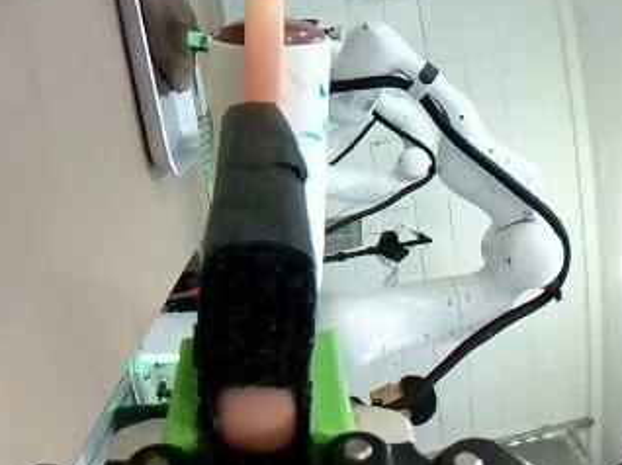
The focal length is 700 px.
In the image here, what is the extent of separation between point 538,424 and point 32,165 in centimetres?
471.9

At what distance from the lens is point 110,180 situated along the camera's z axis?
69.6 cm

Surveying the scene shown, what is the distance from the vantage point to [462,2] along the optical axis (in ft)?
13.875

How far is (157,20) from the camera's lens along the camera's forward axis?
0.959m

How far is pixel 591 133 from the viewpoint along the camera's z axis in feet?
13.269

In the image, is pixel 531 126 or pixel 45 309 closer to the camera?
pixel 45 309

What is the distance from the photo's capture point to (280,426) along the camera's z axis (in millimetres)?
108

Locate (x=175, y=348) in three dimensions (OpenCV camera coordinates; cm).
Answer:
(-22.3, 19.4, 114.1)

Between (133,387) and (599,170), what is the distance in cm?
361.6

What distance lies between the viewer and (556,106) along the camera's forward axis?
4255 mm

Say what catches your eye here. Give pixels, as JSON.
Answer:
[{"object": "roller", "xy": [272, 83]}]

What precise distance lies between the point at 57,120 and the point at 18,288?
0.584ft

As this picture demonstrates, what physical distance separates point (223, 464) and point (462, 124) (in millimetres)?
992

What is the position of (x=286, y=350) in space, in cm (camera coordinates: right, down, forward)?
(-0.4, 1.8, 10.5)

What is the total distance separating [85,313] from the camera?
56.7 cm

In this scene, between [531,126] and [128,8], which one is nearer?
[128,8]

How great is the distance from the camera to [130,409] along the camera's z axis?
1.020 meters

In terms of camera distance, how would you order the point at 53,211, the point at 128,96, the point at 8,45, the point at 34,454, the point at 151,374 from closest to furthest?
1. the point at 34,454
2. the point at 8,45
3. the point at 53,211
4. the point at 128,96
5. the point at 151,374
